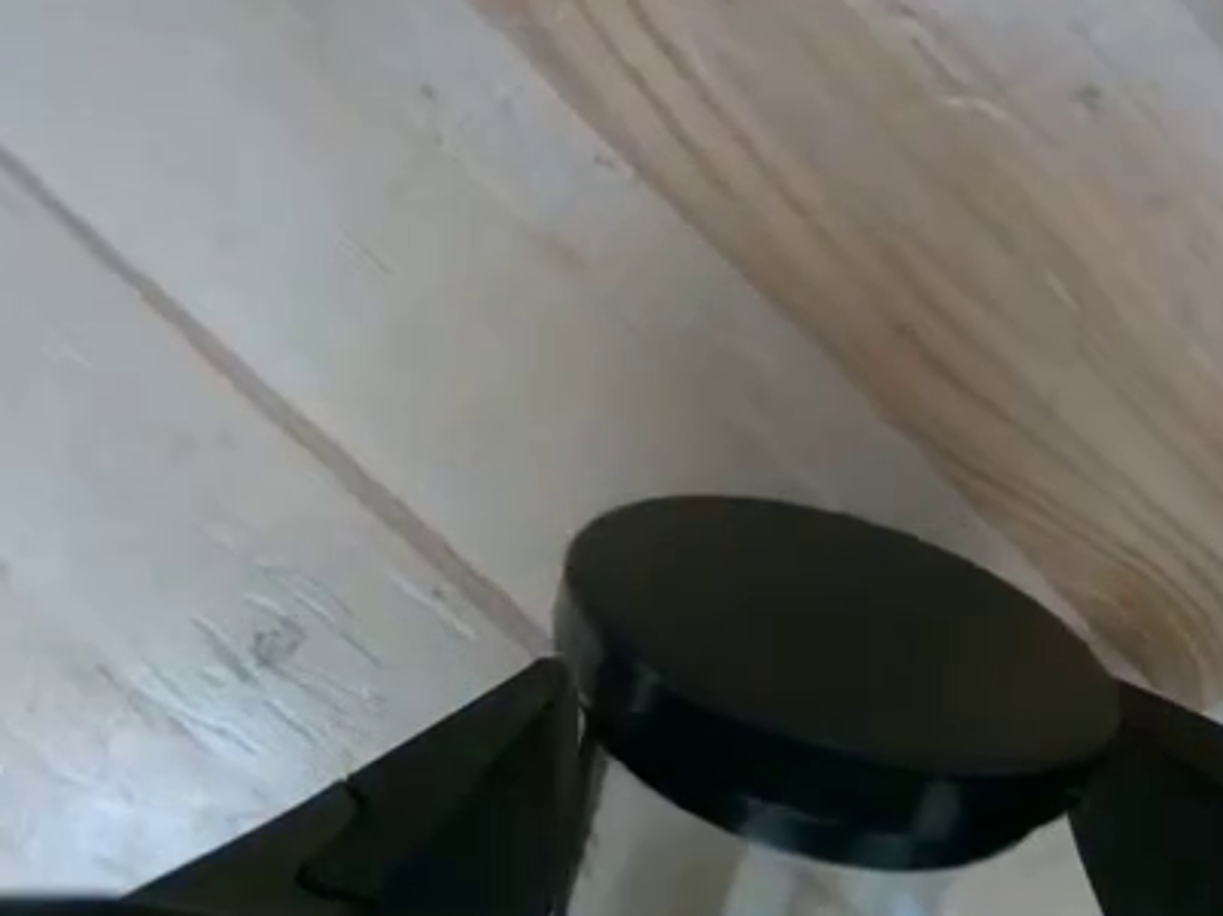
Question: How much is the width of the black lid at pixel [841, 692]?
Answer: 0.046 m

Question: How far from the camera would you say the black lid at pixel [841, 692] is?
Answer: 0.079 m

